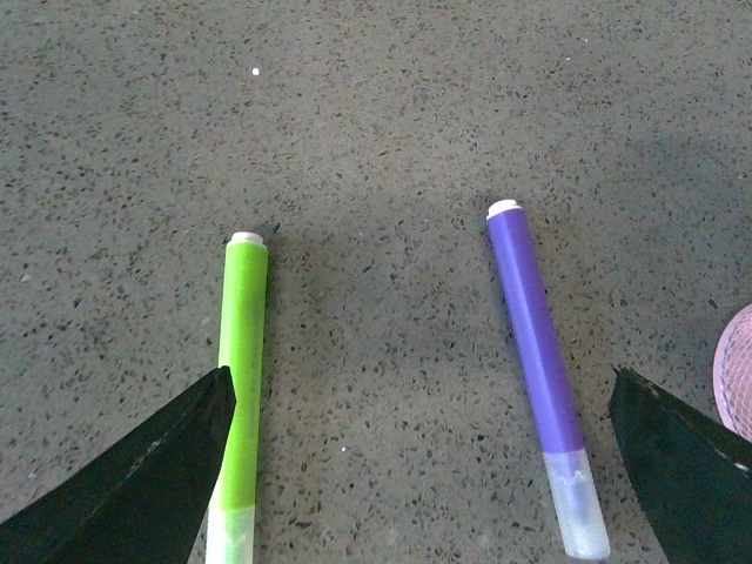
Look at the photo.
> Would you say the purple pen at (568, 467) is left or right of the gripper?
Right
> Tell me the along-axis distance from the gripper's tips to the purple pen at (568, 467). I need it in centimeters. Roughly is fine. Don't use digits.
Three centimetres
